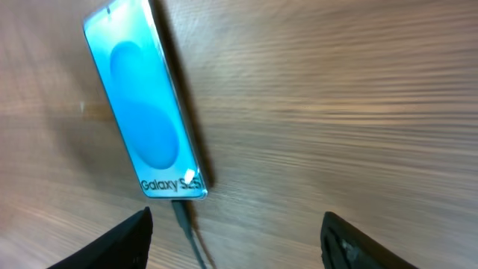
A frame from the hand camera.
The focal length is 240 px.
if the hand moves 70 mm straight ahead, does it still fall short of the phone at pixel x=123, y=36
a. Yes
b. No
a
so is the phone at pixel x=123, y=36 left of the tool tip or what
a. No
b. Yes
b
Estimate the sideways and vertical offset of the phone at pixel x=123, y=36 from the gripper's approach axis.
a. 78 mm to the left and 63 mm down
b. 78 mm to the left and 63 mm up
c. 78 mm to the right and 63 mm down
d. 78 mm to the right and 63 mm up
b
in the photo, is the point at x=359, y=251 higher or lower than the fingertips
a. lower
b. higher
a
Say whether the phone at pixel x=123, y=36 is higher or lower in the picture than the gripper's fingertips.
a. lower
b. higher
b
